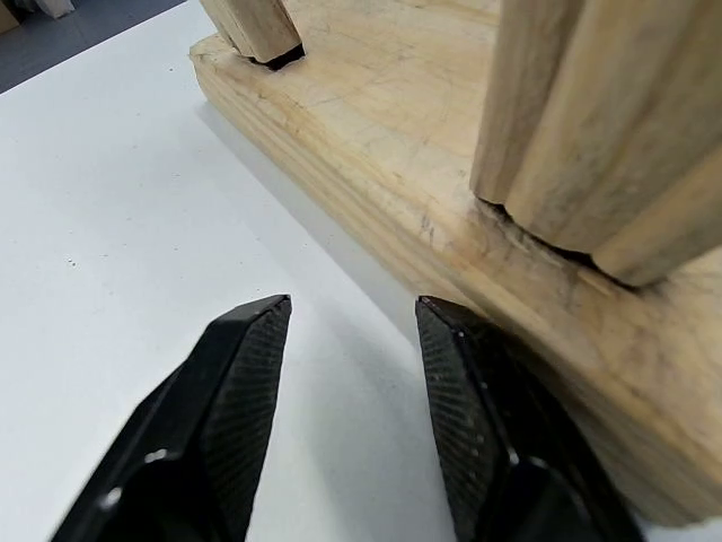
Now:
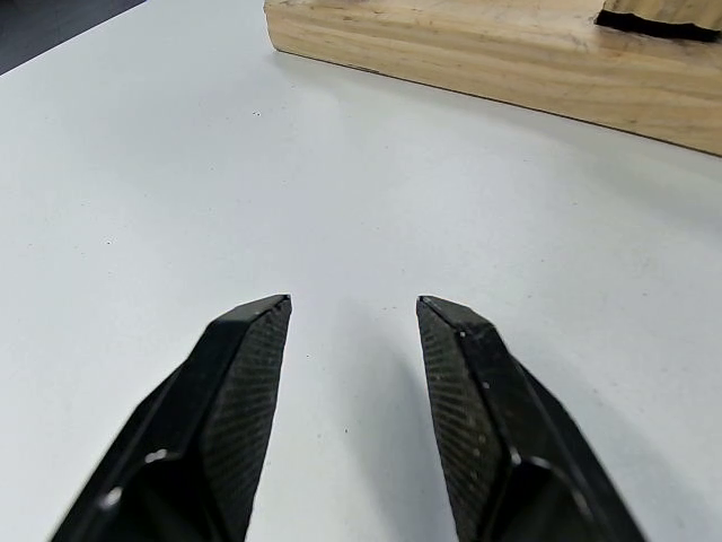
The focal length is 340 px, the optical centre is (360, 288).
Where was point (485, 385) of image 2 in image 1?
on the gripper
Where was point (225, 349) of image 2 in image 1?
on the gripper
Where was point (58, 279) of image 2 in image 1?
out of view
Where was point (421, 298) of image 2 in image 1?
on the gripper
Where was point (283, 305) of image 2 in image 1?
on the gripper
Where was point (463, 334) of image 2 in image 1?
on the gripper
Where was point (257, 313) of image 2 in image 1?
on the gripper
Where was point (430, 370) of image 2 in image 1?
on the gripper
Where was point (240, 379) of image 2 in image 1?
on the gripper
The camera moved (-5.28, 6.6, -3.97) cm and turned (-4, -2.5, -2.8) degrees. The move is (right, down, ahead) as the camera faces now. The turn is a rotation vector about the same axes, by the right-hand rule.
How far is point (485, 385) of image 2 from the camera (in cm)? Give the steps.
In image 1: it moves with the camera, so can't triangulate
Depth ≈ 5.9 cm
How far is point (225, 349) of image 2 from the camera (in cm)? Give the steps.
In image 1: it moves with the camera, so can't triangulate
Depth ≈ 6.5 cm
